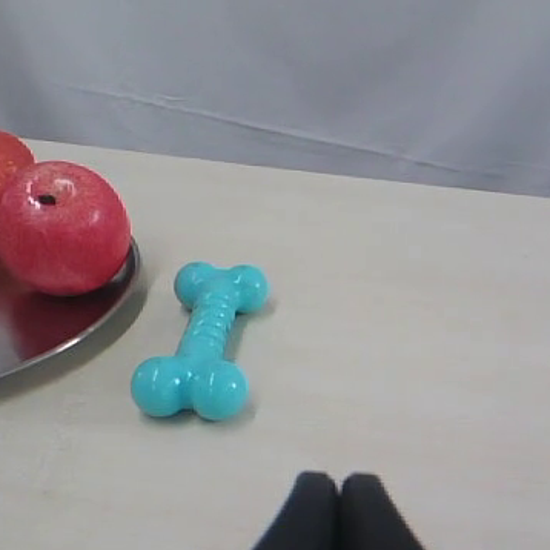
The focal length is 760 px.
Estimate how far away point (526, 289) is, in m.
0.528
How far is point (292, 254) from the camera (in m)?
0.555
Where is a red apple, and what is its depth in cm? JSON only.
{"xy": [62, 226], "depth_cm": 44.5}
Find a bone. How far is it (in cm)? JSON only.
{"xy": [197, 380], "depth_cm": 38.8}
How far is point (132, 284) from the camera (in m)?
0.486
